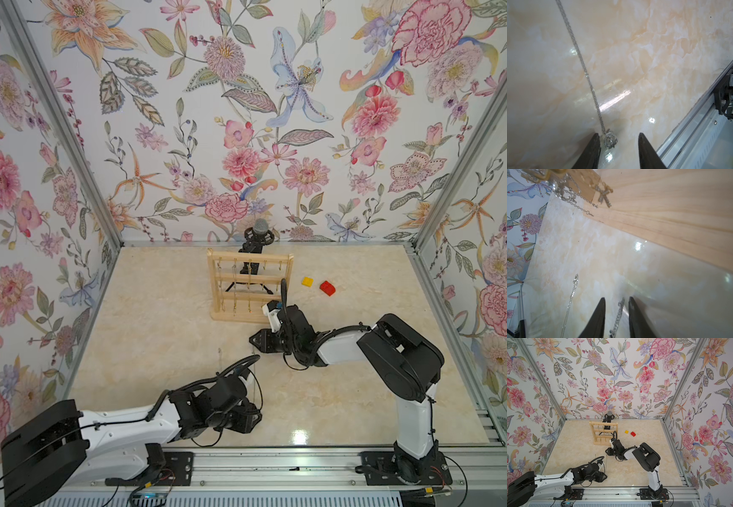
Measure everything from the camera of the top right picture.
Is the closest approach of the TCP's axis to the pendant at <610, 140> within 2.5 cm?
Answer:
Yes.
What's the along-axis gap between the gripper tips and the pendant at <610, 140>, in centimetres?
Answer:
Roughly 0.6 cm.
